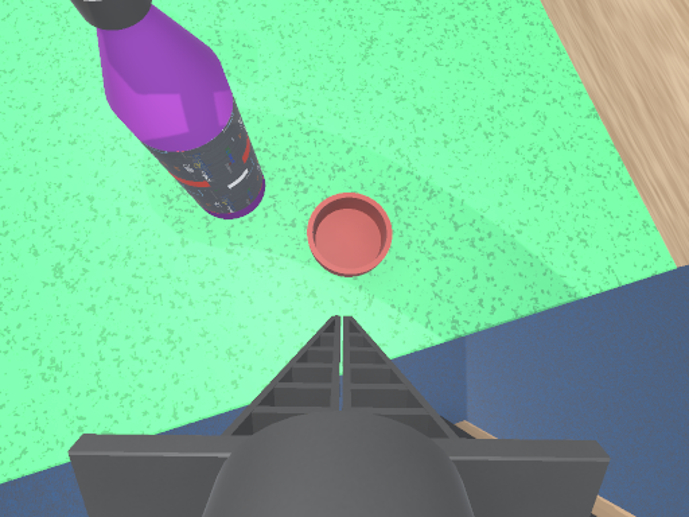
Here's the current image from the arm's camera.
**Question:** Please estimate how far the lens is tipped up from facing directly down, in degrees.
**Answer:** 14

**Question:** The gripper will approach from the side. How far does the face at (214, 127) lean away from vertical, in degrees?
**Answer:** 0

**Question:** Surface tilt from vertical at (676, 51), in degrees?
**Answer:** 0

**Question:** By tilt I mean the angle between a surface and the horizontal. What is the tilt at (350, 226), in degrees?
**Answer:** 0

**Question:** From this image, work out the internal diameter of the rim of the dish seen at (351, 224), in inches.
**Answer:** 2.5

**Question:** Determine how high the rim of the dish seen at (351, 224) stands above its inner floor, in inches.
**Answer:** 0.9

